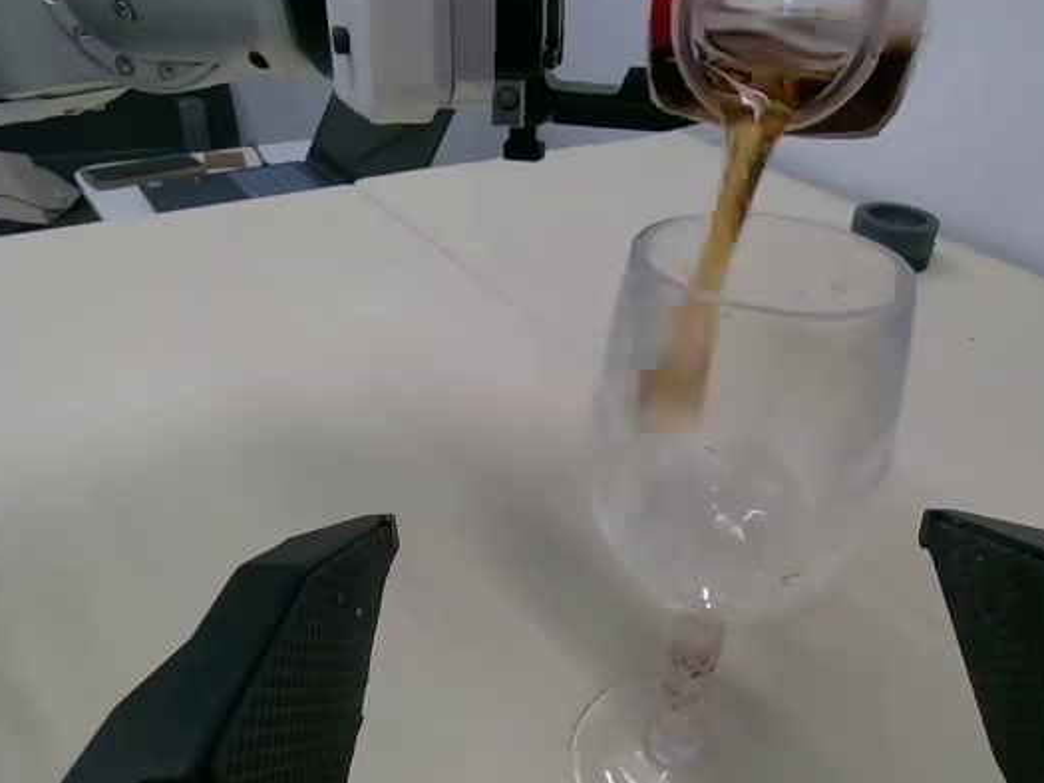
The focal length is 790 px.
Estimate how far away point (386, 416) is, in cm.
42.8
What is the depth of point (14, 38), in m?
0.227
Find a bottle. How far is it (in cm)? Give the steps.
Pixel: (828, 52)
Edges: (649, 63), (913, 63)
Size in the image = 913 - 649 = 264 px
Real size ≈ 5.9 cm
Depth = focal length · real size / size in the image = 790 · 5.9 / 264 = 17.7 cm
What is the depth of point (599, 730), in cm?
27.8
